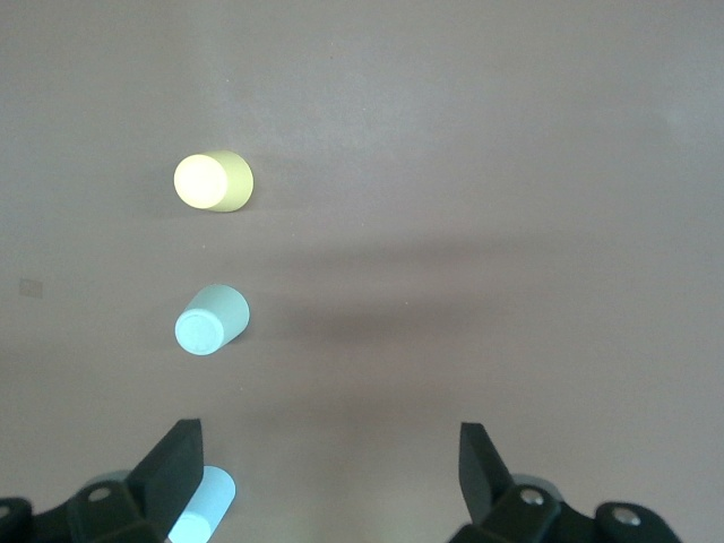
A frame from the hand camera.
Judging by the image, which way, down or up, should the yellow cup at pixel (215, 180) go to reach the blue cup at pixel (215, 317)? Return JSON. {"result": "down"}
Considering the gripper fingers open to 4 cm, is the yellow cup at pixel (215, 180) too wide to fit between them? Return JSON. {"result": true}
Does the blue cup at pixel (215, 317) measure less than 4 cm in width? Return JSON. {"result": false}
hey, quick one: which side does the yellow cup at pixel (215, 180) need to scoot toward to be centred horizontally in the picture? Return JSON. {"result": "right"}
